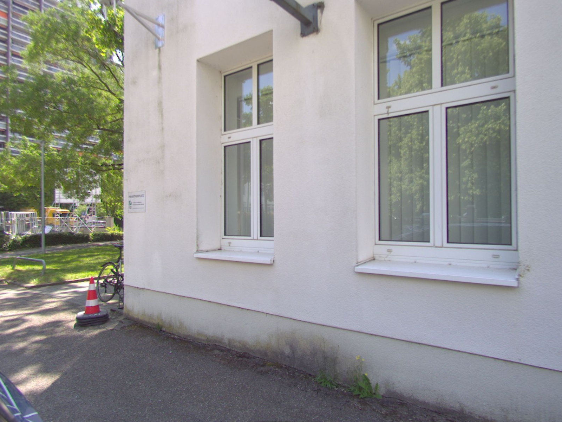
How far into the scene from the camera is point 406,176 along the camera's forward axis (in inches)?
136

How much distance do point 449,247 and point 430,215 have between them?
604 millimetres

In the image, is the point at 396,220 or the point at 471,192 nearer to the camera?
the point at 471,192

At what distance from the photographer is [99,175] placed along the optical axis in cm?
2253

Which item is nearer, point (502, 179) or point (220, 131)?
point (502, 179)

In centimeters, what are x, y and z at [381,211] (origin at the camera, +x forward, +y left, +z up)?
(319, -92, -1)

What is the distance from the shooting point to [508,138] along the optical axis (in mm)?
3146

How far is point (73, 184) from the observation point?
60.1 ft

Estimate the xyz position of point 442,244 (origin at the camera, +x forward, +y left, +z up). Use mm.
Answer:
(2940, -1347, -272)

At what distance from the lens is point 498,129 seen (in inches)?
125

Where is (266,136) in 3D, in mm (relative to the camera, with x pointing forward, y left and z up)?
(3999, 169, 828)

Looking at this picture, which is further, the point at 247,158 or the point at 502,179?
the point at 247,158

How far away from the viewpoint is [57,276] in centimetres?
819

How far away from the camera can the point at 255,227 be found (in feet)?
15.8

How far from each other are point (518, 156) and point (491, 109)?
479mm

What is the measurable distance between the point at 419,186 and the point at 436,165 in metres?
0.27

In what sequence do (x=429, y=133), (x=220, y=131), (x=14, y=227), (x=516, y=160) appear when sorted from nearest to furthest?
(x=516, y=160) → (x=429, y=133) → (x=220, y=131) → (x=14, y=227)

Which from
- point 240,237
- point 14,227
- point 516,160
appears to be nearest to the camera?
point 516,160

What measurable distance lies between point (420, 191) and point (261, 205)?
81.2 inches

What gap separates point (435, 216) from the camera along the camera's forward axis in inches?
135

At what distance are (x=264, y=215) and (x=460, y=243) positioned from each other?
81.9 inches

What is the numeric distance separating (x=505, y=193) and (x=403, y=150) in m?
0.99

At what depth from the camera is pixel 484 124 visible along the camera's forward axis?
10.6ft
